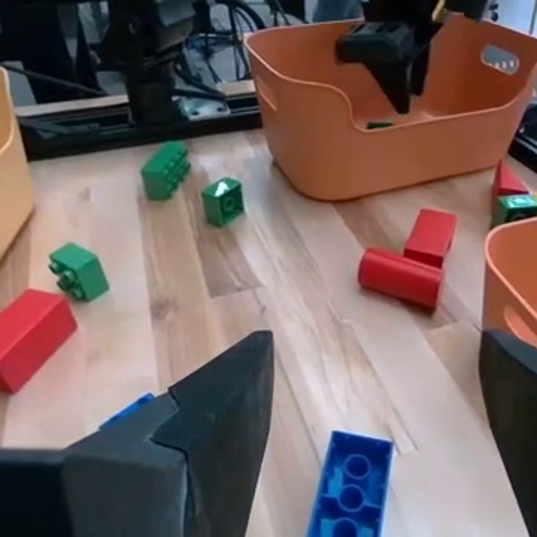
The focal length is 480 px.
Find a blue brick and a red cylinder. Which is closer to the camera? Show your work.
Blue brick: at (348, 488), depth ~ 22.9 cm
Red cylinder: at (400, 279), depth ~ 35.0 cm
Depths: 22.9 < 35.0
Closer: blue brick
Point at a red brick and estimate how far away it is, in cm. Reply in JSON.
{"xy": [20, 339], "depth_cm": 29.2}
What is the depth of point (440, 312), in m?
0.352
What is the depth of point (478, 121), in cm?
45.4
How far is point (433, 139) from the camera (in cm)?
44.6
